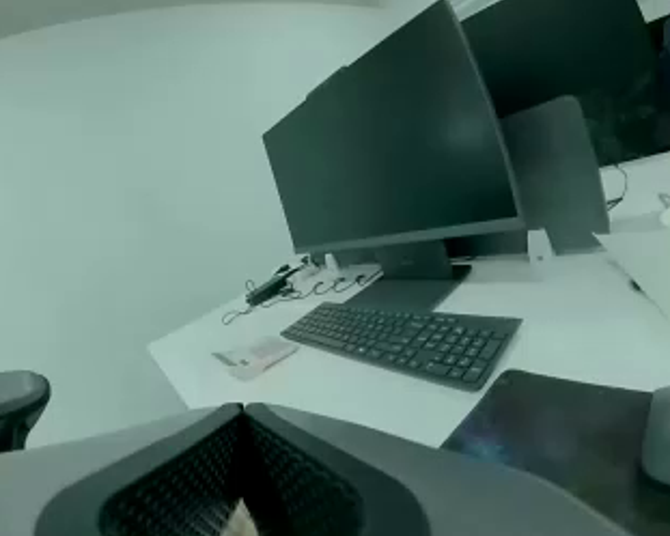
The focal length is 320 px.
1. Can you tell how far the point @ [261, 349] is from the camera? (Unit: cm) Round it.
61
2. The point at [151, 41] from the point at [283, 367], distance? (Unit: cm) Round it.
215
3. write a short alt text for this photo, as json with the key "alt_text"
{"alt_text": "a tilted view of a white desk with a dark computer screen, a black keyboard and a dark mouse pad, with gripper jaws at the bottom"}
4. Which is closer: the point at [335, 175], the point at [283, 367]?
point at [283, 367]
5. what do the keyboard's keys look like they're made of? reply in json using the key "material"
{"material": "plastic"}
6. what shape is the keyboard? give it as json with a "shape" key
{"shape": "rectangular"}
